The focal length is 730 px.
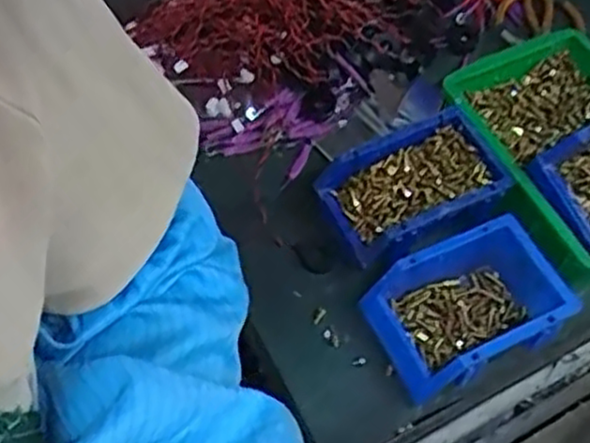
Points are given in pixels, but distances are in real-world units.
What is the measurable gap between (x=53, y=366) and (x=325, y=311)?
0.406m

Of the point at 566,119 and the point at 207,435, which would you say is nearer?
the point at 207,435

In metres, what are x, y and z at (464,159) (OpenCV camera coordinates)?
(0.164, -0.060, 0.704)

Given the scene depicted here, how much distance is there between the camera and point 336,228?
697 mm

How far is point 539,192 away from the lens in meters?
0.677

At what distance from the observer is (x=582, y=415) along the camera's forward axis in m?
0.661

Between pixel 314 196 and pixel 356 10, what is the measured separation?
25.1 cm

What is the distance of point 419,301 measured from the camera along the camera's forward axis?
67.7cm

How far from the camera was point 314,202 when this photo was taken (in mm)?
716

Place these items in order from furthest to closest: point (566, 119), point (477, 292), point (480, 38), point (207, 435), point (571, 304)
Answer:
1. point (480, 38)
2. point (566, 119)
3. point (477, 292)
4. point (571, 304)
5. point (207, 435)

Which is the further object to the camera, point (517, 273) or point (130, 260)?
point (517, 273)

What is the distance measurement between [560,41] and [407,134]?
21.7cm

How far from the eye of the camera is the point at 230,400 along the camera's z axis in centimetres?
29.1

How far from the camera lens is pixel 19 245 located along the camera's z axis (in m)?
0.230

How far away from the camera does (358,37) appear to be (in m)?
0.825

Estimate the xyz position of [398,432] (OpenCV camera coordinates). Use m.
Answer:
(0.089, 0.181, 0.627)

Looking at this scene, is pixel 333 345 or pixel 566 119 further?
pixel 566 119

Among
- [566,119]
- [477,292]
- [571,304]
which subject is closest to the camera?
[571,304]

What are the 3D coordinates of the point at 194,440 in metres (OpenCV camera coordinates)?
(-0.038, 0.084, 0.279)

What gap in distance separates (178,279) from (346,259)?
37.9cm

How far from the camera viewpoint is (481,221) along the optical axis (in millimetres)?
663

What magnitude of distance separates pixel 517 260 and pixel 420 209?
0.327 ft

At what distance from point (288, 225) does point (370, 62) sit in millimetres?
221
